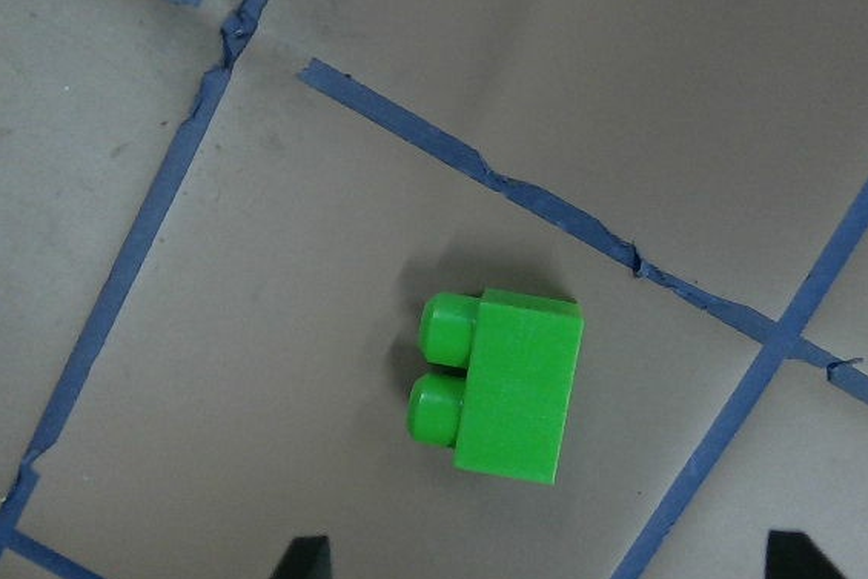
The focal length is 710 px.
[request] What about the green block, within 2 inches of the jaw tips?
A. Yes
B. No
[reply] B.
